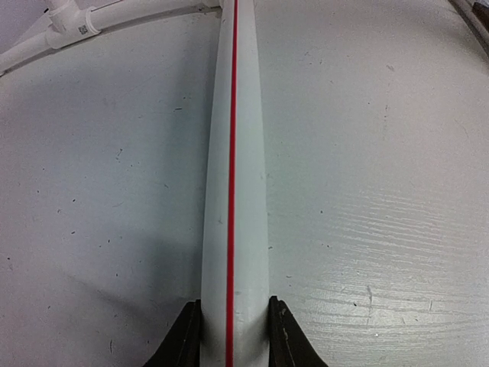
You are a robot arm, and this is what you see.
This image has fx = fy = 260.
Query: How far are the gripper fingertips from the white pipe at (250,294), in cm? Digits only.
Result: 1
